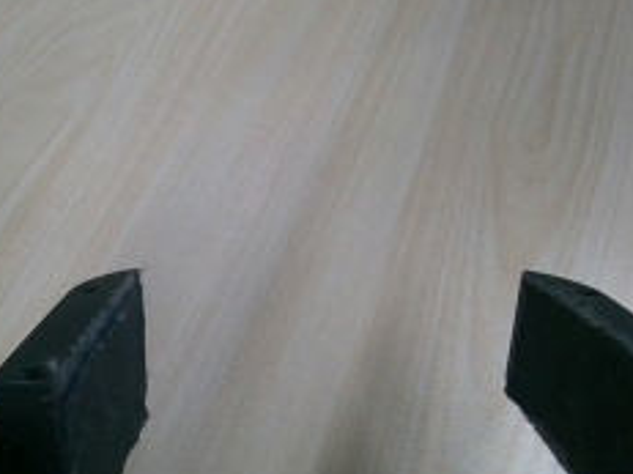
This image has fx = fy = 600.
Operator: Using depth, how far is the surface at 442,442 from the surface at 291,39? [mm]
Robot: Just about 162 mm.
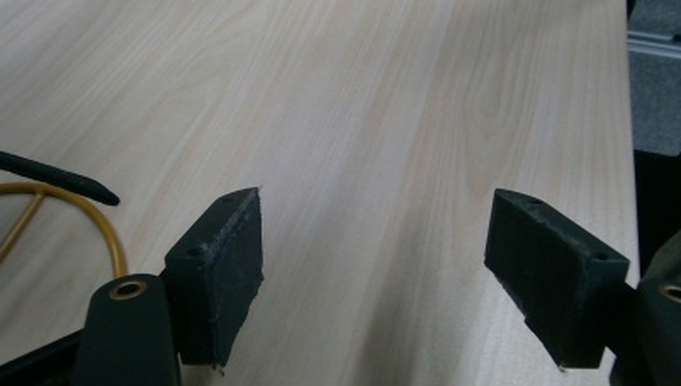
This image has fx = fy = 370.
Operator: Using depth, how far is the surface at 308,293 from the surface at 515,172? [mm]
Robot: Just about 117 mm.
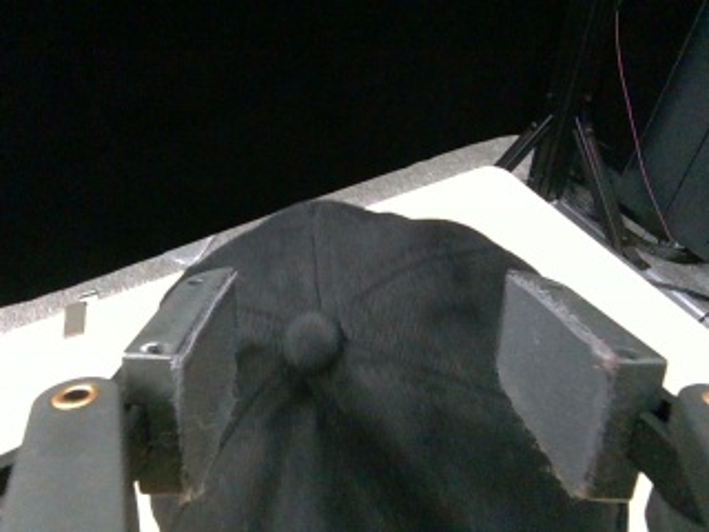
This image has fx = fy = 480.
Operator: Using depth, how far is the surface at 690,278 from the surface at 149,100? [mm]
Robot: Just about 1385 mm.
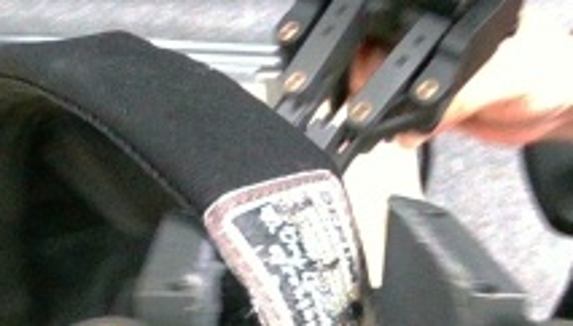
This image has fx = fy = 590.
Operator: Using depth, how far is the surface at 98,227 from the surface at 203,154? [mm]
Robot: Just about 104 mm.
